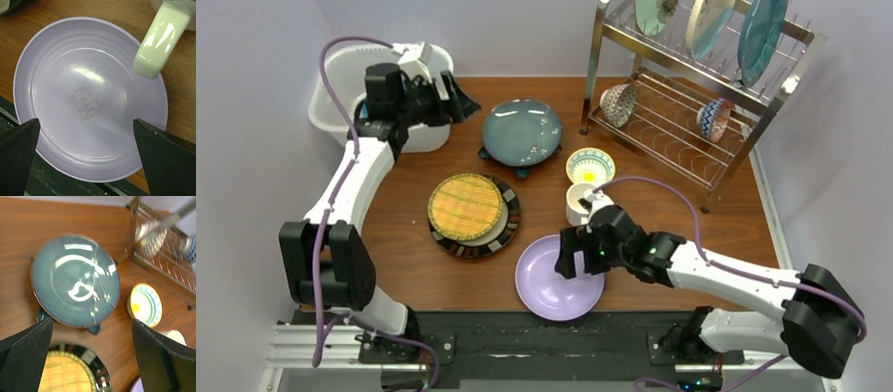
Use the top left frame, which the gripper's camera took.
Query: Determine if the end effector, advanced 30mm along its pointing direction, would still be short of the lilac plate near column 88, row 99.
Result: yes
